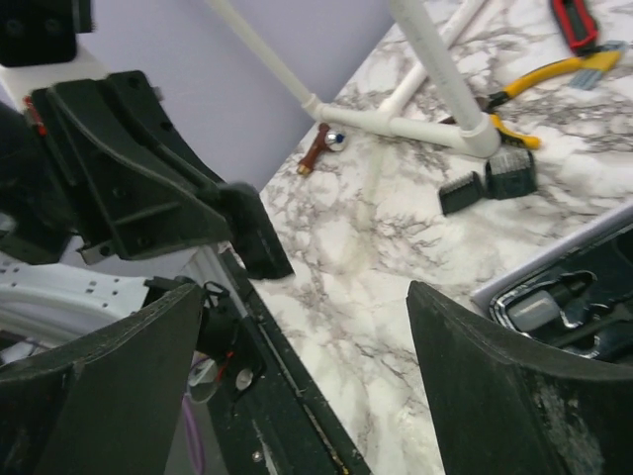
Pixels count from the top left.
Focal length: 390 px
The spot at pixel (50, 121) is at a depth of 7.8 in.
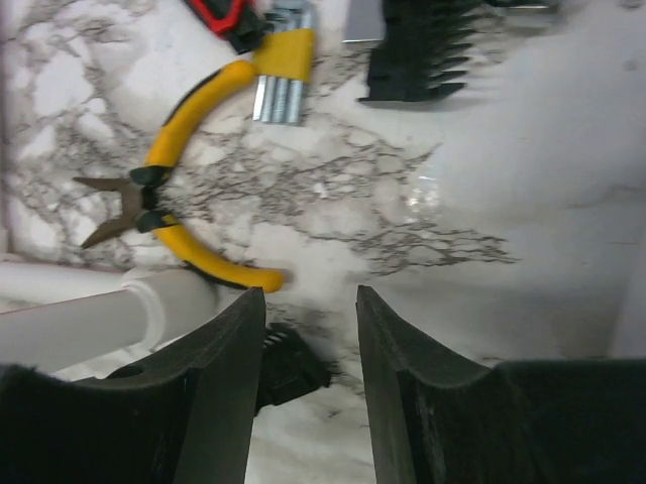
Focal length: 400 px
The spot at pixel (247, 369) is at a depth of 4.3 in.
